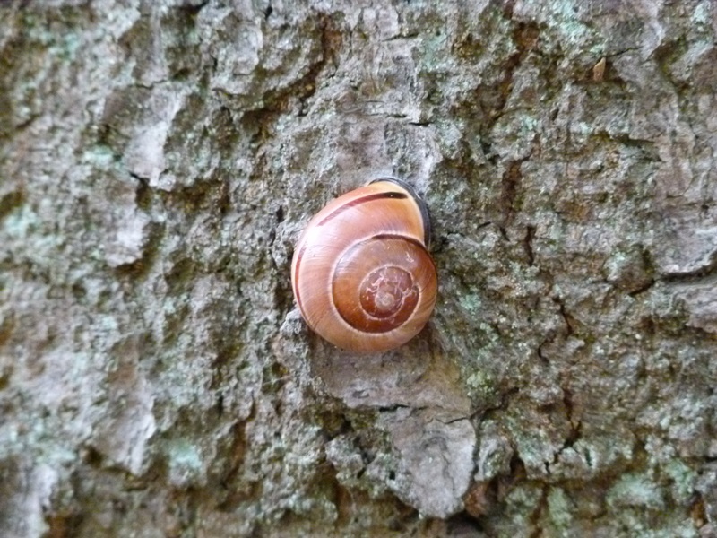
(1) What's the grasp width for the shell spiral at (367, 268)?
[A] 2.9cm
[B] 1.8cm
Solution: [B]
(2) What's the camera depth reading for the shell spiral at (367, 268)?
[A] 9.1cm
[B] 14.4cm
[C] 5.7cm
Solution: [A]
